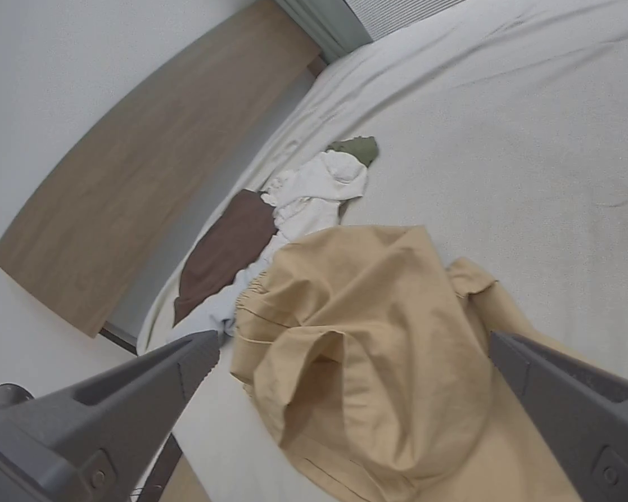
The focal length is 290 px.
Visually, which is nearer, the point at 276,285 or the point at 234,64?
the point at 276,285

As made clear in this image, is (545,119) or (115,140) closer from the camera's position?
(545,119)

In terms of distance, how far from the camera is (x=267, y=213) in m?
0.587

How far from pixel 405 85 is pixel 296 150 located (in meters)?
0.351

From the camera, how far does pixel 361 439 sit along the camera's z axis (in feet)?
0.630

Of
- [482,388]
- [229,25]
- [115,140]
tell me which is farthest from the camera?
[229,25]

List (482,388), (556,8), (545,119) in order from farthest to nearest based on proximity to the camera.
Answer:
(556,8) → (545,119) → (482,388)

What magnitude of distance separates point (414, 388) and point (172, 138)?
1.003 metres

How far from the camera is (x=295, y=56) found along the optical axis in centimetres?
114.4

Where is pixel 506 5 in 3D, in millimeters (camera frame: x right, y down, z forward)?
(498, -624, 481)

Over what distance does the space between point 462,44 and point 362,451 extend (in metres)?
0.761

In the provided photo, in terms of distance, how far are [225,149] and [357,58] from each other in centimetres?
64.5

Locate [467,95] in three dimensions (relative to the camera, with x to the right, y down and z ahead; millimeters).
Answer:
(262, -260, 406)

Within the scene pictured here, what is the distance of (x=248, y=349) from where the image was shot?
30.9 cm

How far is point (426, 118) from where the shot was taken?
456mm

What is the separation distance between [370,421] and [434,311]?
0.294 feet

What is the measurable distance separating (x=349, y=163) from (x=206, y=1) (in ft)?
3.788

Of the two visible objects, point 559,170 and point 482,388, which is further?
point 559,170

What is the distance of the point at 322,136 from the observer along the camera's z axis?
0.725 meters

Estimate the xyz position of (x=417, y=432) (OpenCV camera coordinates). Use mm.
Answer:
(63, 122, 174)

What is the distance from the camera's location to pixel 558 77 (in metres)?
0.277

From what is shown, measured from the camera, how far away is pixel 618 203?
6.90 inches

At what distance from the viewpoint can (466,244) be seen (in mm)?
287
